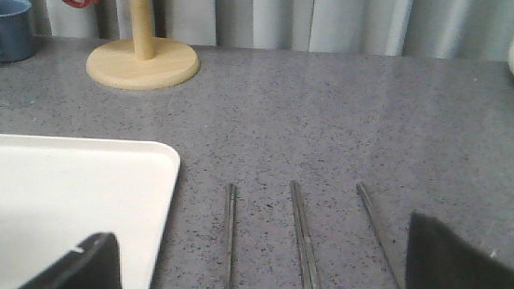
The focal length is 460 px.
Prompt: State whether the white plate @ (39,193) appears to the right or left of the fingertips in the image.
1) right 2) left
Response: 2

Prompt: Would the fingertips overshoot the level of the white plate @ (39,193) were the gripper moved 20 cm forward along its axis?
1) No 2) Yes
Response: 1

